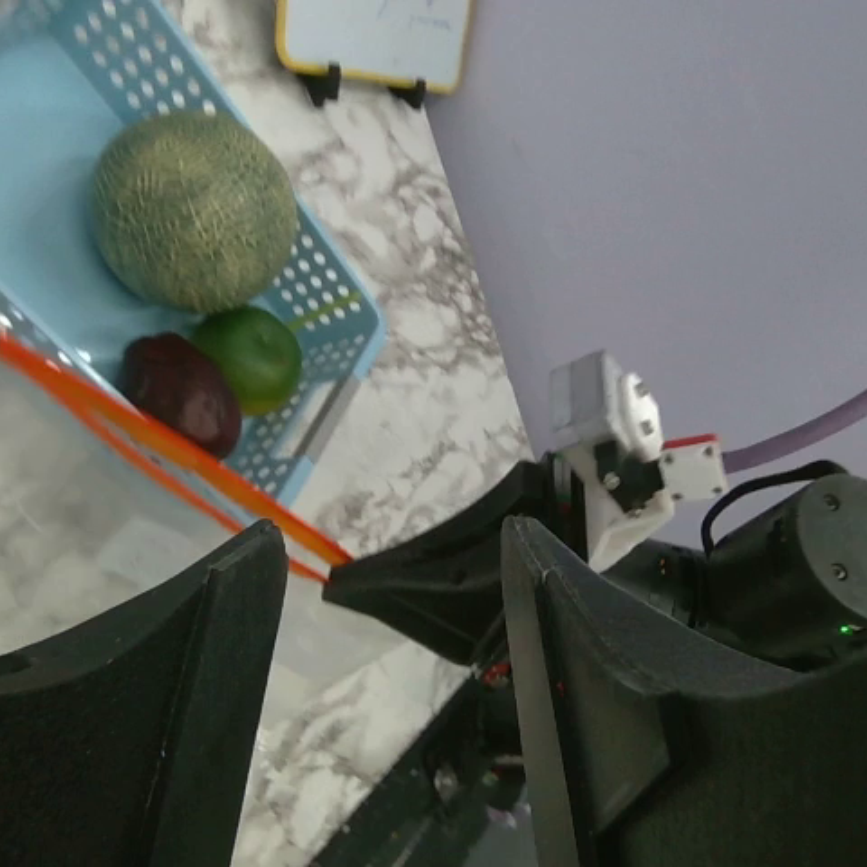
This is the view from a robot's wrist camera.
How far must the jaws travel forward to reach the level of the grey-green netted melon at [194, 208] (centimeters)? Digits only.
26.0
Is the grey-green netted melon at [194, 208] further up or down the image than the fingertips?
Up.
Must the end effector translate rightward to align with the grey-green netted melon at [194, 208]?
No.
